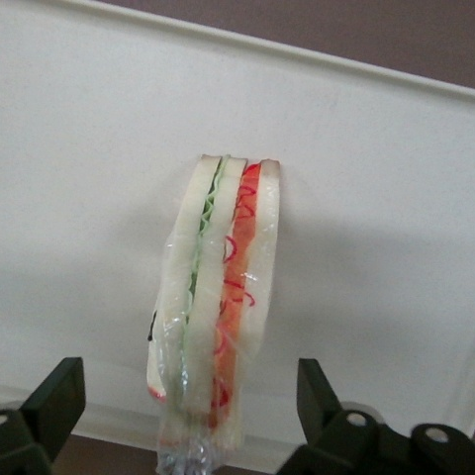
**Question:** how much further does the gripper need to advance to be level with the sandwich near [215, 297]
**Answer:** 5 mm

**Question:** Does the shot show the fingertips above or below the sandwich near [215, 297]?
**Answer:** below

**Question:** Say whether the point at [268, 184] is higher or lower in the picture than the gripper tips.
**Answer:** higher

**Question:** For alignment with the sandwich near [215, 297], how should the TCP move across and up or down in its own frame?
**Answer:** 9 mm to the right, then 29 mm up

